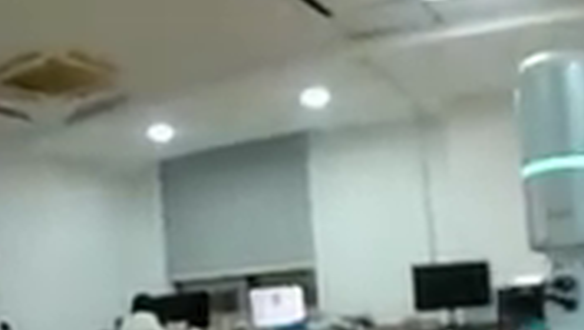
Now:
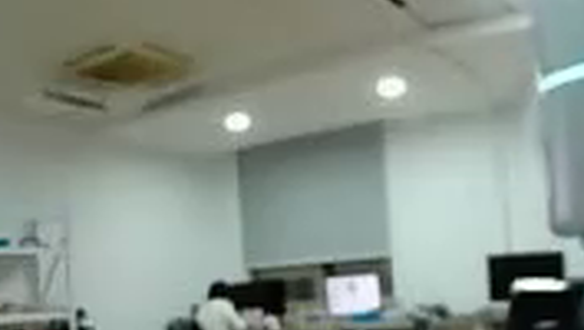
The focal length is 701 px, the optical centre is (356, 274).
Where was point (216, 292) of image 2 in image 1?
[139, 304]
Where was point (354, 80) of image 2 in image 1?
[278, 90]
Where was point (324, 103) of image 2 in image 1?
[248, 113]
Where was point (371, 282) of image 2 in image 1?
[295, 293]
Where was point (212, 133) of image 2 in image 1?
[136, 144]
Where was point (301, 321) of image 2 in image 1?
out of view
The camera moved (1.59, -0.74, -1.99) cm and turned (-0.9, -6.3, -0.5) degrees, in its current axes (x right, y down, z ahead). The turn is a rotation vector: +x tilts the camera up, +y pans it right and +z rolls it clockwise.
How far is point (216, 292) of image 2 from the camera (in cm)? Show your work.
In image 1: (139, 304)
Lens distortion: too large to triangulate
Depth ≈ 592.4 cm
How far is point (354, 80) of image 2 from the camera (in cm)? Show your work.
In image 1: (278, 90)
Lens distortion: small
With the camera's turn undone = (278, 90) rotated by (0.9, 6.3, 0.5) degrees = (357, 79)
Disparity in x = 357 - 354 = 3 px, too small to triangulate
Depth ≈ 491.1 cm
